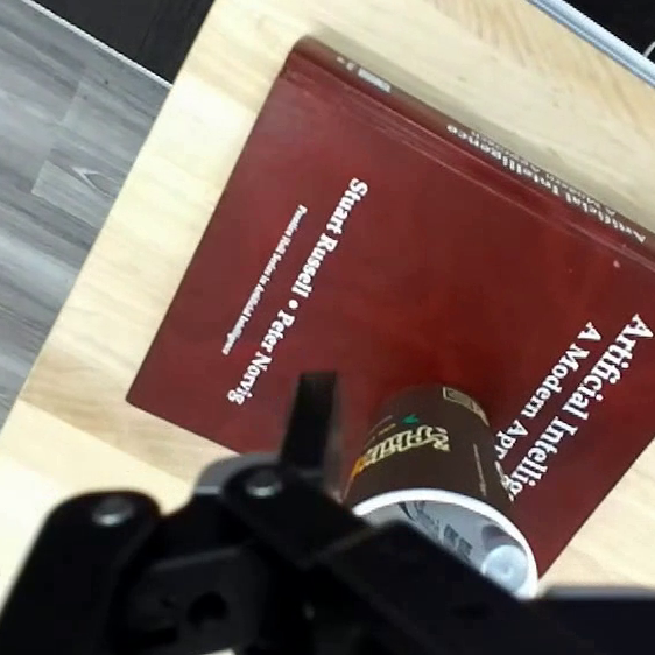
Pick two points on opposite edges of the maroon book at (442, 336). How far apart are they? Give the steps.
Real span ≈ 24.0 cm
Edge pixels: (212, 216), (647, 444)
Span in the image = √((647 − 212)² + (444 − 216)²) = 491 px
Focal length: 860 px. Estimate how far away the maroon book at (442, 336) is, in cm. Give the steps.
Distance = focal length × real span / span in the image = 860 × 24.0 / 491 = 42.0 cm
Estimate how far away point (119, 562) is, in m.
0.098
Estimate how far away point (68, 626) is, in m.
0.088
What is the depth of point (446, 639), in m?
0.081
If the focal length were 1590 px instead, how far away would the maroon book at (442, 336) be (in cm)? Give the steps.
Distance = focal length × real span / span in the image = 1590 × 24.0 / 491 = 77.7 cm
